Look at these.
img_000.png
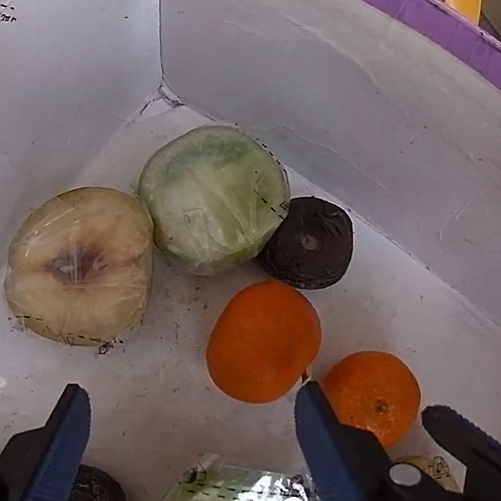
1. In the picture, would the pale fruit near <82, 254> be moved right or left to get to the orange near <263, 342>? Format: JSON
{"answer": "right"}
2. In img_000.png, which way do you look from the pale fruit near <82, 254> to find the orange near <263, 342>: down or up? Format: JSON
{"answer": "down"}
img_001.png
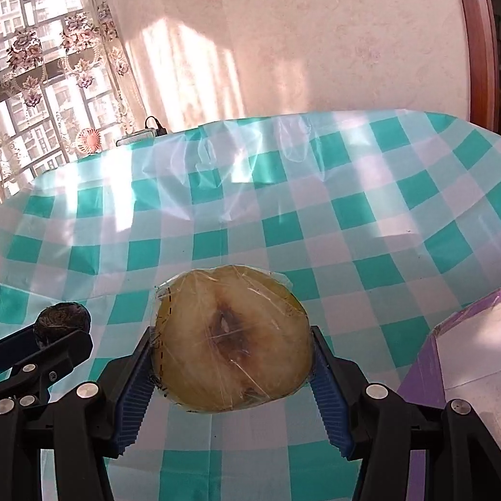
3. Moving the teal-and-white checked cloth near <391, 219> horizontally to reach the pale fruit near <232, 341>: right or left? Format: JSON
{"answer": "left"}
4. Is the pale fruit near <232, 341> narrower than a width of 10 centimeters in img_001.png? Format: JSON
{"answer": true}
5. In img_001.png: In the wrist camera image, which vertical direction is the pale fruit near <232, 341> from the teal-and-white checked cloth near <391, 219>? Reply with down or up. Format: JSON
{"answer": "down"}
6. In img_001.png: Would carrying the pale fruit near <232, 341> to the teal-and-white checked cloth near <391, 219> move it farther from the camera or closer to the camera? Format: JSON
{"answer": "farther"}
